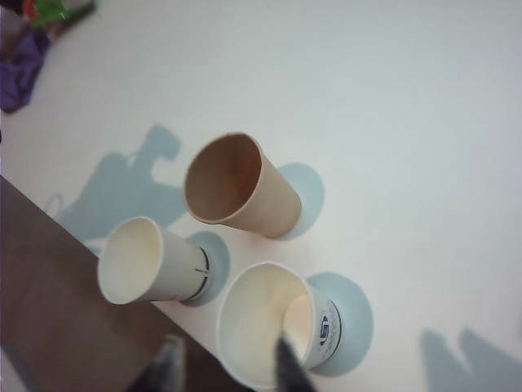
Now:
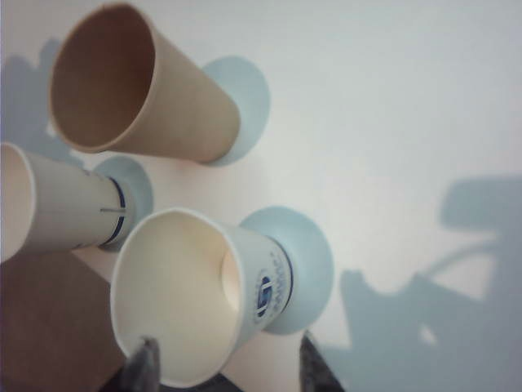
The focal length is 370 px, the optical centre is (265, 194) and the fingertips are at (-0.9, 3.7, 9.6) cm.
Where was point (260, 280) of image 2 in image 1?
[322, 316]
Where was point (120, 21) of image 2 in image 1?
[235, 143]
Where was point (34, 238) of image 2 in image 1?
[156, 285]
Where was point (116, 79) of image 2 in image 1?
[223, 178]
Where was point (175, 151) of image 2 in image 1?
[258, 227]
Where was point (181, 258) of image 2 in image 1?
[260, 303]
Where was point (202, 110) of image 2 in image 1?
[281, 199]
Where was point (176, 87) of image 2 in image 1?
[270, 184]
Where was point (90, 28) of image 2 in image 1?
[216, 147]
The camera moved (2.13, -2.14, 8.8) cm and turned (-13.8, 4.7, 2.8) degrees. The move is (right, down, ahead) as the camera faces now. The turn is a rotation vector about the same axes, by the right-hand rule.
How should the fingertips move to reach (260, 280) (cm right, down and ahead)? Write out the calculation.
Match in image 1: (322, 316)
Lens distortion: small
With the camera's turn undone = (322, 316) rotated by (13.8, -4.7, -2.8) degrees = (293, 220)
Shift in y = 220 − 280 = -60 px
Pixels from centre = 220 − 194 = 26 px
Depth = (focal length × move down − pixels from centre × move ahead) ÷ shift = (370 × (-2.14) − 26 × 8.8) ÷ (-60) = (-791.8 − 228.8) ÷ (-60) = -1020.6 ÷ (-60) = 17.0 cm
Right of the camera = (x − centre x) × depth ÷ focal length = (260 − 265) × 17.0 ÷ 370 = -0.2 cm
Down from the camera = (y − centre y) × depth ÷ focal length = (280 − 194) × 17.0 ÷ 370 = 4.0 cm
From the fingertips = (right, down, depth) − fingertips = (-0.2, 4.0, 17.0) − (-0.9, 3.7, 9.6) = (0.7, 0.3, 7.4) cm
Would closing now pinch that exact spot? no
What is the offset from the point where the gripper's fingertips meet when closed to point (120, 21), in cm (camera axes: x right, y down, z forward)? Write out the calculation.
Match in image 1: (235, 143)
Lens distortion: small
With the camera's turn undone = (235, 143) rotated by (13.8, -4.7, -2.8) degrees = (196, 49)
Shift in x = 196 − 120 = 76 px
Pixels from centre = 196 − 265 = -69 px
Depth = (focal length × move right − pixels from centre × move ahead) ÷ shift = (370 × 2.13 − (-69) × 8.8) ÷ 76 = (788.1 − (-607.2)) ÷ 76 = 1395.3 ÷ 76 = 18.4 cm
Right of the camera = (x − centre x) × depth ÷ focal length = (120 − 265) × 18.4 ÷ 370 = -7.2 cm
Down from the camera = (y − centre y) × depth ÷ focal length = (21 − 194) × 18.4 ÷ 370 = -8.6 cm
From the fingertips = (right, down, depth) − fingertips = (-7.2, -8.6, 18.4) − (-0.9, 3.7, 9.6) = (-6.3, -12.3, 8.8) cm
Would closing now pinch that exact spot? no
